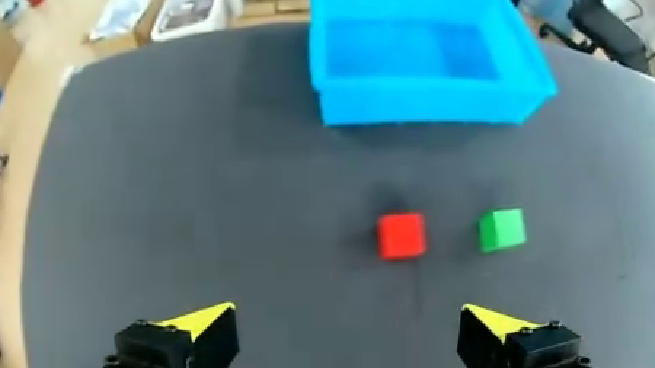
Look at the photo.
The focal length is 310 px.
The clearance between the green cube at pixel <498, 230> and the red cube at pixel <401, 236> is 5 cm.
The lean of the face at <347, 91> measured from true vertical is 4°.
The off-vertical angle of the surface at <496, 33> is 3°.
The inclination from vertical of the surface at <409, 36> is 88°.
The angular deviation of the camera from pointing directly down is 19°.
